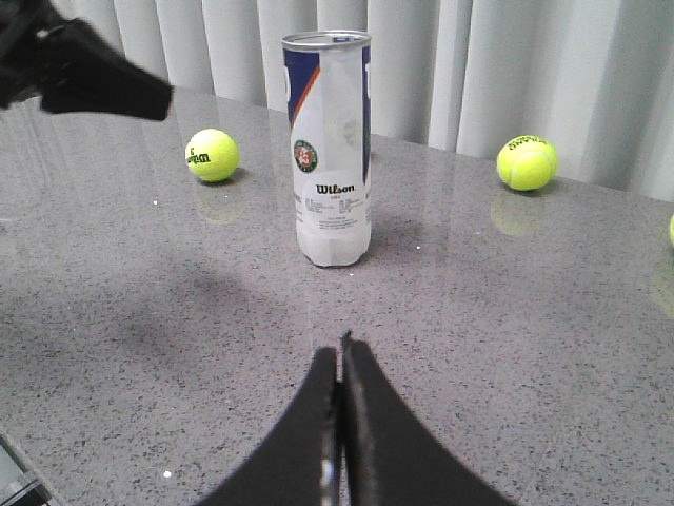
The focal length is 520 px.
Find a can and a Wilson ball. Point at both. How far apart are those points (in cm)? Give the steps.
Can: at (326, 62), depth ~ 40.0 cm
Wilson ball: at (212, 152), depth ~ 65.4 cm
Offset across the image ~ 15.0 cm
Depth offset = 65.4 - 40.0 = 25.4 cm
Straight-line distance = sqrt(offset across the image**2 + depth offset**2) = sqrt(15.0**2 + 25.4**2) = 29.5 cm
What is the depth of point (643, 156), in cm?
63.8
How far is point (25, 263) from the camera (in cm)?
53.4
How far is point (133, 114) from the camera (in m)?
0.343
